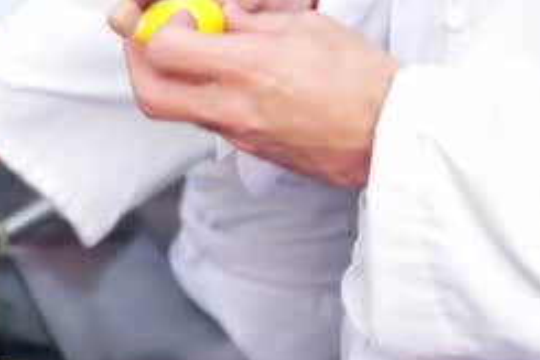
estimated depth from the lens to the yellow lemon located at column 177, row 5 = 167.7 centimeters.
